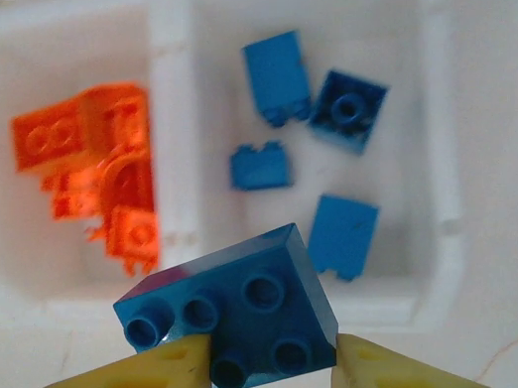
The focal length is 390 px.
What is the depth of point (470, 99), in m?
0.222
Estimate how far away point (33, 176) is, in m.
0.232
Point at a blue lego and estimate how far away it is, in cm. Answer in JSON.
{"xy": [252, 294], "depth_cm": 8.9}
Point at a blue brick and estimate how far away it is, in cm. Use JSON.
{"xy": [346, 106], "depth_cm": 19.6}
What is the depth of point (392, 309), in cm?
19.1
